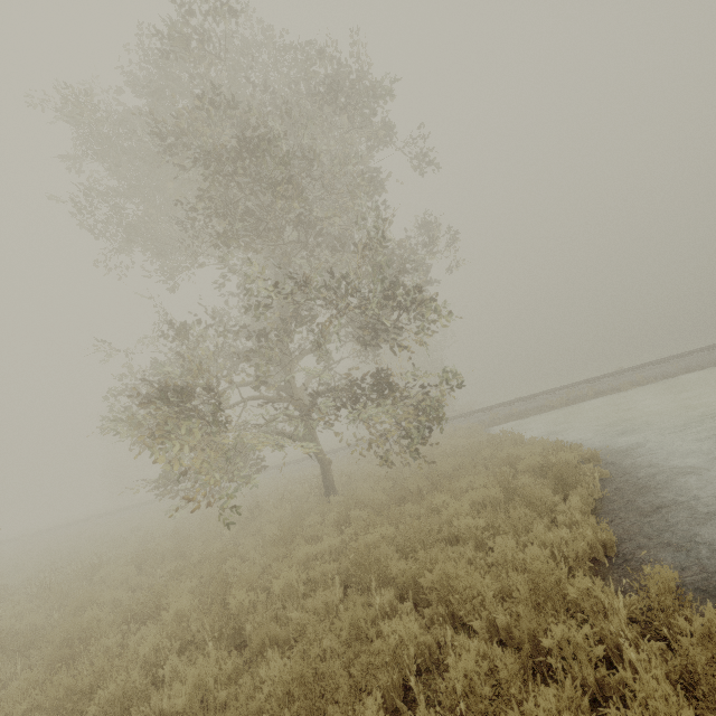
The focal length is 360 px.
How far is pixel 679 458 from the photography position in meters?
8.02

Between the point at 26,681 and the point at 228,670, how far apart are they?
3119 mm

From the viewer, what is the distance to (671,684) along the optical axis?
2.71 m

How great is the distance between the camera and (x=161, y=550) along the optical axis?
1113 centimetres

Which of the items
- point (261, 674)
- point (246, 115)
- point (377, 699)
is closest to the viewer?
point (377, 699)

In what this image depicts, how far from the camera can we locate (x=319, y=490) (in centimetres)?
1308

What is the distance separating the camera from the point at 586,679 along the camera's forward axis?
3027mm

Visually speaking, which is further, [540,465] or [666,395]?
[666,395]

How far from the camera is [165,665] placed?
4.93 meters

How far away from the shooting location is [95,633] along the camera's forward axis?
235 inches

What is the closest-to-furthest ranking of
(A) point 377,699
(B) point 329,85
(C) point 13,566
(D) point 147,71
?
(A) point 377,699, (B) point 329,85, (D) point 147,71, (C) point 13,566

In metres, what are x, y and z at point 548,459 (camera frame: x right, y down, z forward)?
(4.58, 2.43, 8.59)

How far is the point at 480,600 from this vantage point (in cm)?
429

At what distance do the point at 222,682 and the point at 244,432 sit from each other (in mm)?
4995

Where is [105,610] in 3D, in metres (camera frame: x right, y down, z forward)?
(-4.88, 4.88, 6.93)

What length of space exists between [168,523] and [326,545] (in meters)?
13.0

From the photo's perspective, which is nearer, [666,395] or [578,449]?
[578,449]

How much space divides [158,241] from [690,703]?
1569 centimetres

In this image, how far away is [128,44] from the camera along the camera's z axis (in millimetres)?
11336

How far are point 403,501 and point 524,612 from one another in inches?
238

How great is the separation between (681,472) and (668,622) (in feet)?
17.2

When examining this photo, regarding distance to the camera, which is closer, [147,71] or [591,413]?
[147,71]
